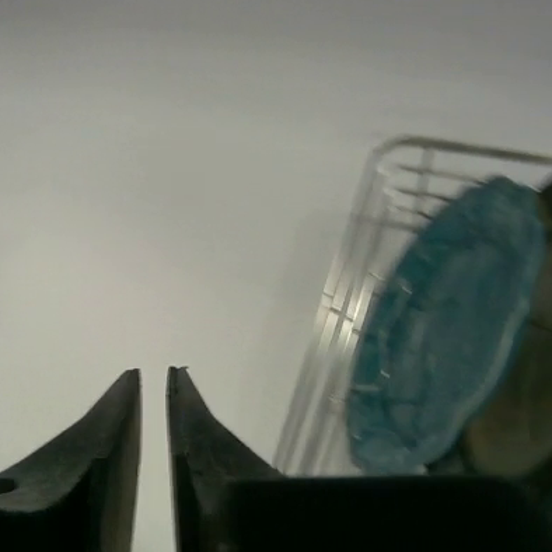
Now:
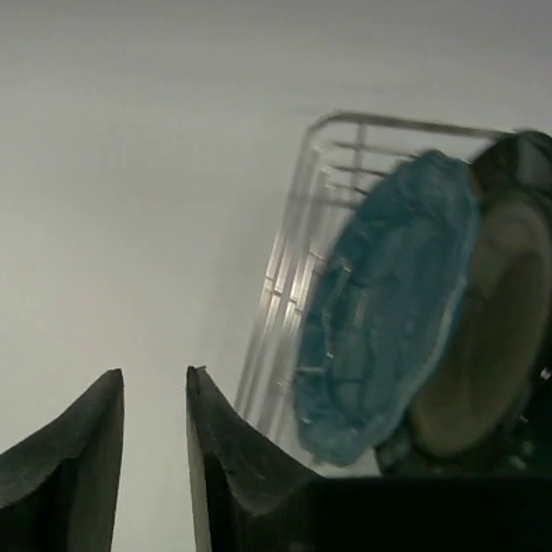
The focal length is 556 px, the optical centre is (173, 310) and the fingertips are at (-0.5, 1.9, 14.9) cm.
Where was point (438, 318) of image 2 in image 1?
[496, 341]
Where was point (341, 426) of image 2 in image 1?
[393, 445]
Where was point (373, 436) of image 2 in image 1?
[425, 455]
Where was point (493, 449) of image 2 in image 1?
[550, 474]
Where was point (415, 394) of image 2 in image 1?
[470, 416]
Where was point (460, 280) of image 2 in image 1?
[521, 304]
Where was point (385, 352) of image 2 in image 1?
[442, 374]
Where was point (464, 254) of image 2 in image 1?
[527, 279]
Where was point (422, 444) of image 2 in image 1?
[476, 467]
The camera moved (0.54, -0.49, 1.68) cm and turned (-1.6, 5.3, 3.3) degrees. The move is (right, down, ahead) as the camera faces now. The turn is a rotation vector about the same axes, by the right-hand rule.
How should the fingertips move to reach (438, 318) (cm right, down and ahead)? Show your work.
Match in image 1: (496, 341)
Lens distortion: small
Corrected for the turn = (496, 341) rotated by (1.6, -5.3, -3.3) degrees = (431, 308)
Disparity in y = 308 - 318 = -10 px
Pixels from centre = 308 - 310 = -2 px
Depth = (focal length × move down - pixels from centre × move ahead) / disparity = (556 × (-0.49) - (-2) × 1.68) / (-10) = (-272.44 - (-3.36)) / (-10) = -269.08 / (-10) = 26.9 cm
Right of the camera = (x - centre x) × depth / focal length = (438 - 173) × 26.9 / 556 = 12.8 cm
Down from the camera = (y - centre y) × depth / focal length = (318 - 310) × 26.9 / 556 = 0.4 cm
Offset = (right, down, depth) - fingertips = (12.8, 0.4, 26.9) - (-0.5, 1.9, 14.9) = (13.3, -1.5, 12.0) cm
Between the fingers? no
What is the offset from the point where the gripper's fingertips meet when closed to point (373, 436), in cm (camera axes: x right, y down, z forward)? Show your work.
Match in image 1: (425, 455)
Lens distortion: small
Corrected for the turn = (425, 455) rotated by (1.6, -5.3, -3.3) degrees = (371, 421)
Disparity in y = 421 - 436 = -15 px
Pixels from centre = 421 - 310 = 111 px
Depth = (focal length × move down - pixels from centre × move ahead) / disparity = (556 × (-0.49) - 111 × 1.68) / (-15) = (-272.44 - 186.48) / (-15) = -458.92 / (-15) = 30.6 cm
Right of the camera = (x - centre x) × depth / focal length = (373 - 173) × 30.6 / 556 = 11.0 cm
Down from the camera = (y - centre y) × depth / focal length = (436 - 310) × 30.6 / 556 = 6.9 cm
Offset = (right, down, depth) - fingertips = (11.0, 6.9, 30.6) - (-0.5, 1.9, 14.9) = (11.5, 5.0, 15.7) cm
Between the fingers? no
